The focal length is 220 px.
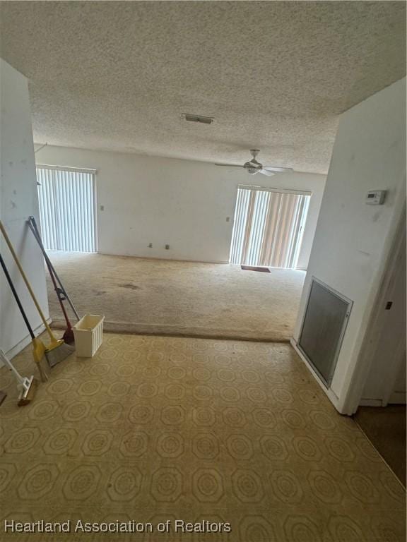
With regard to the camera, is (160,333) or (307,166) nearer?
(160,333)

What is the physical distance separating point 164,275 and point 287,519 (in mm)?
3786

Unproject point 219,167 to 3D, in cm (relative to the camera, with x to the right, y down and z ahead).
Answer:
(37, -239, 519)

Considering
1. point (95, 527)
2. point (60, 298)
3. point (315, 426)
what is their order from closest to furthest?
1. point (95, 527)
2. point (315, 426)
3. point (60, 298)

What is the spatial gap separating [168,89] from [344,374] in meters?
2.69

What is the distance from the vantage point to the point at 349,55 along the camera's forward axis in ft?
4.22

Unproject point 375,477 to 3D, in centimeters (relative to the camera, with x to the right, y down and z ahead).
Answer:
(100, 120, 131)

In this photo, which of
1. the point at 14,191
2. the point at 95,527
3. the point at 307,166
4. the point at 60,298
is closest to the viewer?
the point at 95,527

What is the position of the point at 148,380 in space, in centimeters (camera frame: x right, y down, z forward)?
(-46, 90, 186)

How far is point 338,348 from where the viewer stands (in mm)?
1801

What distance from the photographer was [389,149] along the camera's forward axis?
145 centimetres

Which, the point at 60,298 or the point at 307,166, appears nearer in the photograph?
the point at 60,298

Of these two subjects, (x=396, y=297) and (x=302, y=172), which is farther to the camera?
(x=302, y=172)

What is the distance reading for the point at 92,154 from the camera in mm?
4984

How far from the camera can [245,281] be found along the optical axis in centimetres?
463

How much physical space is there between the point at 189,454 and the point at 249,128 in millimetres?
3099

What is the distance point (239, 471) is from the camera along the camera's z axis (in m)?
1.27

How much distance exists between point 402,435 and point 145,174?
561cm

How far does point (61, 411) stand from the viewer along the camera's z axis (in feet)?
5.02

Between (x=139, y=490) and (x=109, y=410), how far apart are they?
558 millimetres

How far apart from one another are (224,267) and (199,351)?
11.1ft

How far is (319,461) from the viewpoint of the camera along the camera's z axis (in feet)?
4.47

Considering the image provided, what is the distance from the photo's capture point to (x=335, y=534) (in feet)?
3.47
